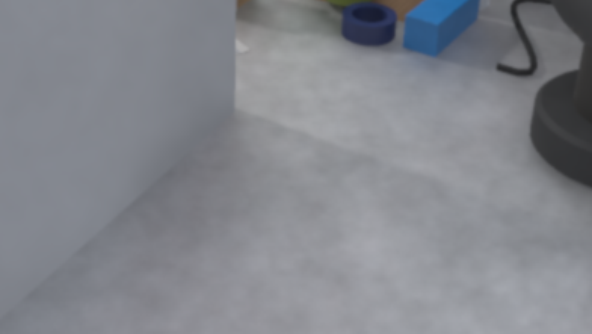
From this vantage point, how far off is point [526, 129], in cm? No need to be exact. 86 centimeters
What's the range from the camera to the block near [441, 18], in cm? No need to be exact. 94 centimeters
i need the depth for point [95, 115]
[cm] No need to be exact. 69 centimeters
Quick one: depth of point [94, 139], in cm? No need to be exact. 70 centimeters
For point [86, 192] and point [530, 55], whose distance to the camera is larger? Point [530, 55]
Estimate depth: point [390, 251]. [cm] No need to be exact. 73 centimeters
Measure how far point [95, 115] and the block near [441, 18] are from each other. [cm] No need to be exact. 37 centimeters
